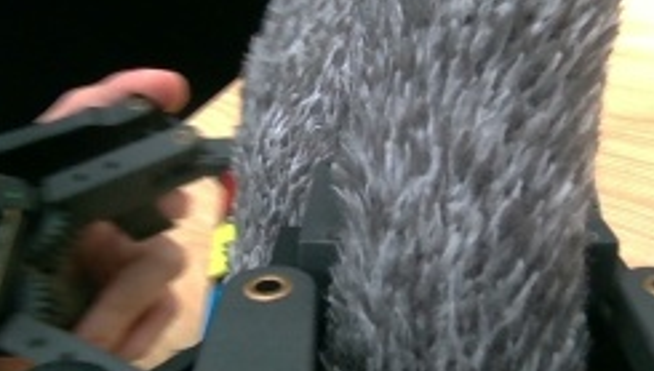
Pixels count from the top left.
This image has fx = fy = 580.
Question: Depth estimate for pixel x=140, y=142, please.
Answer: roughly 7.7 inches

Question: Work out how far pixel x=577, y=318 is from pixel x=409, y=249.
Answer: roughly 0.9 inches

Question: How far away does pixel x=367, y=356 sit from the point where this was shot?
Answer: roughly 2.8 inches

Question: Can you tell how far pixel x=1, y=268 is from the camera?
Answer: roughly 6.8 inches

